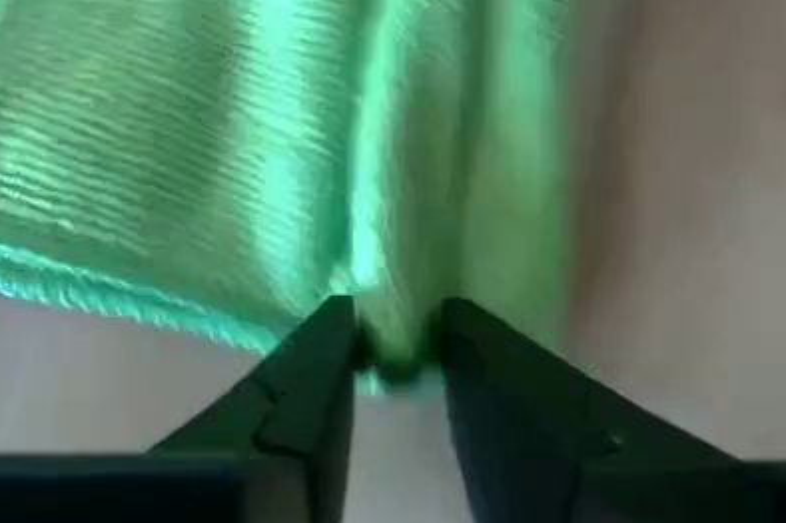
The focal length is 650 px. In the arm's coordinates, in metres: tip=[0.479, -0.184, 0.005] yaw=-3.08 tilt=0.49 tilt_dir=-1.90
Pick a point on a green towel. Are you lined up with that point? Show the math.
Green towel: pixel (148, 84)
Where the gripper would land: (410, 330)
Gap right in the image ≈ -0.045 m
Gap up in the image ≈ 0.044 m
Image right, in the arm's axes = (cos(yaw), sin(yaw)) = (cos(-3.08), sin(-3.08)) = (-0.998, -0.062)
Image up, in the arm's axes = (-sin(yaw), cos(yaw)) = (0.062, -0.998)
Move = gap right × image right + gap up × image up = -0.045 × (-0.998, -0.062) + 0.044 × (0.062, -0.998) = (0.048, -0.041) m
Goal = tip + move = (0.479, -0.184) + (0.048, -0.041) = (0.527, -0.225) m
Length of the move = √(0.048² + (-0.041)²) = 0.063 m
Lined up (within 0.02 m)? 0.063 ≥ 0.02, so no
